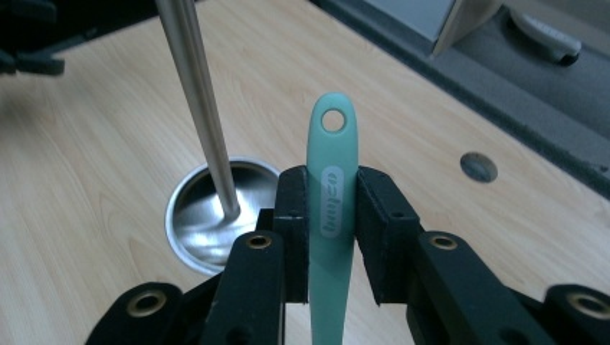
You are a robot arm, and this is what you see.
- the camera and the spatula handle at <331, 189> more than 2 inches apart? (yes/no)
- Yes
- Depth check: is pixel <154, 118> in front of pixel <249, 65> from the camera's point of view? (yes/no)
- Yes
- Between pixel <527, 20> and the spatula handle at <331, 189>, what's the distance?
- 75.1 inches
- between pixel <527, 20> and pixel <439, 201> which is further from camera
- Pixel <527, 20>
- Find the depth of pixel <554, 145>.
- 49.2 inches
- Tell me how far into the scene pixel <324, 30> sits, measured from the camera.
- 21.8 inches
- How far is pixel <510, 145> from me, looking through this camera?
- 17.2 inches
